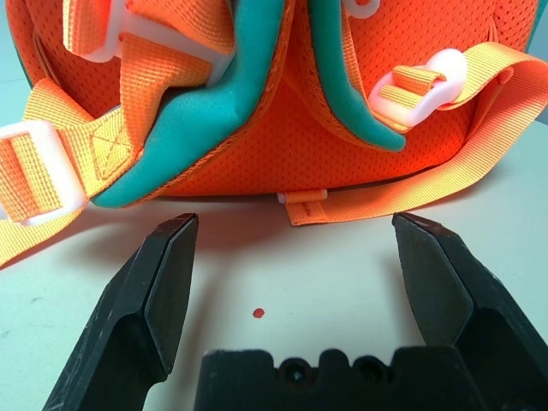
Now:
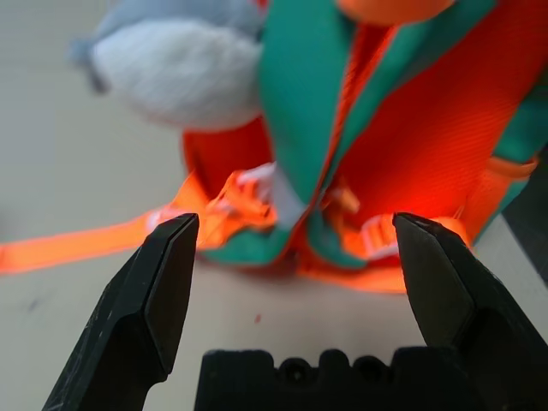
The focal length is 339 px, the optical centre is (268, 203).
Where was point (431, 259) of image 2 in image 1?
on the gripper
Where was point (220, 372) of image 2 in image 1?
on the gripper
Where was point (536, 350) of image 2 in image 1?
on the gripper
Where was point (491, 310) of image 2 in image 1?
on the gripper
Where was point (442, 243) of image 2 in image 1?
on the gripper
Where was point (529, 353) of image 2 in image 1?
on the gripper
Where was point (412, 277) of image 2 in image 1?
on the gripper
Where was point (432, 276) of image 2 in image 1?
on the gripper
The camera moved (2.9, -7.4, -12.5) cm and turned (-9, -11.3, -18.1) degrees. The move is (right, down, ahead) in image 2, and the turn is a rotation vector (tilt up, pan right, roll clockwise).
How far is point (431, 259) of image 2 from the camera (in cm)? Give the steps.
Same point in image 1: it moves with the camera, so can't triangulate
Estimated depth ≈ 9.5 cm
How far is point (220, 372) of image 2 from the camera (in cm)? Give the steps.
Same point in image 1: it moves with the camera, so can't triangulate
Estimated depth ≈ 5.8 cm
